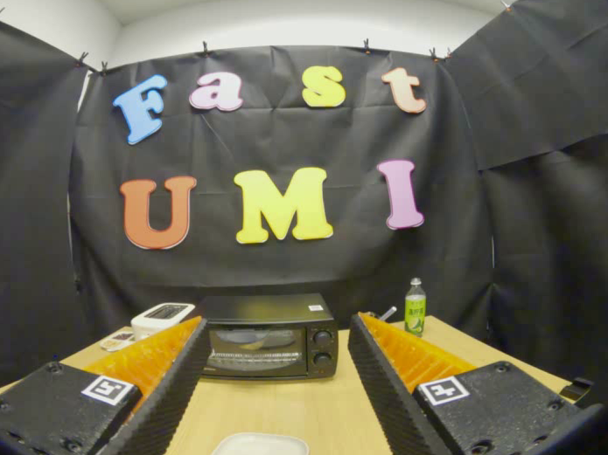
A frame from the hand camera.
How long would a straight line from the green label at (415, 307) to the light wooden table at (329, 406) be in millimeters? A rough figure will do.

The direct distance between the green label at (415, 307) and the light wooden table at (329, 406) works out to 399 mm.

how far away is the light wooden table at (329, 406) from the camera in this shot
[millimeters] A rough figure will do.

The range from the camera to the light wooden table at (329, 406) is 440 mm.

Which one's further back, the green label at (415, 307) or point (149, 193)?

Of the green label at (415, 307) and point (149, 193), the one sitting further away is point (149, 193).

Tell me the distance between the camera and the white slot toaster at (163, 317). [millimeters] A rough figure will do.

In this image, the depth of the white slot toaster at (163, 317) is roughly 617 mm.

